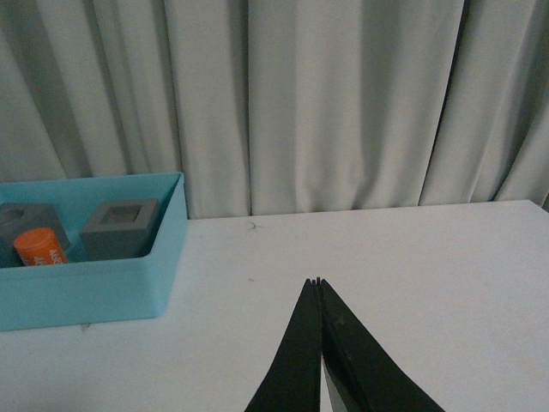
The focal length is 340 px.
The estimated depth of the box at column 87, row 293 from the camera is 16in.
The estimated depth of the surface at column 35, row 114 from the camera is 20in.
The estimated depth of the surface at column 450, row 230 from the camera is 23in.
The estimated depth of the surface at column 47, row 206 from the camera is 20in.
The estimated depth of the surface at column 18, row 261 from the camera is 19in.
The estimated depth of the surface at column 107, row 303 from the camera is 16in.
